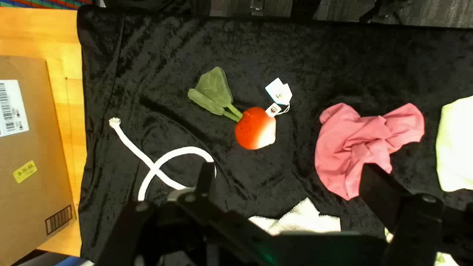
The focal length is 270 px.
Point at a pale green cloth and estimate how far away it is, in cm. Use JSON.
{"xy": [453, 146], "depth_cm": 48.4}
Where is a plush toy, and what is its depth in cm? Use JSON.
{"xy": [211, 94], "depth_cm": 52.3}
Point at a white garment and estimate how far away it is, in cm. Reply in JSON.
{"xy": [303, 220], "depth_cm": 55.2}
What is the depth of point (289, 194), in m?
0.58
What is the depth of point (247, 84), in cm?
54.5
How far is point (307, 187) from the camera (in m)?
0.56
